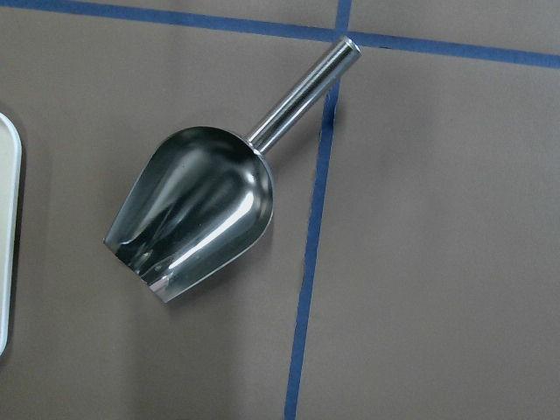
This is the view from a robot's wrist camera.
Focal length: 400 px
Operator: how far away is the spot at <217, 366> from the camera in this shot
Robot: 12.7 inches
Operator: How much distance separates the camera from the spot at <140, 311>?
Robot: 12.5 inches
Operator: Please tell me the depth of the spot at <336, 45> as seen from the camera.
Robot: 9.8 inches
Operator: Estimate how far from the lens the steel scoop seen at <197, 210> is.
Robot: 11.2 inches
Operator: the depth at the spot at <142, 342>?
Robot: 12.6 inches
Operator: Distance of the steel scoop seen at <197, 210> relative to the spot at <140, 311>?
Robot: 4.0 inches
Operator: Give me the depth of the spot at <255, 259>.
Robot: 12.3 inches
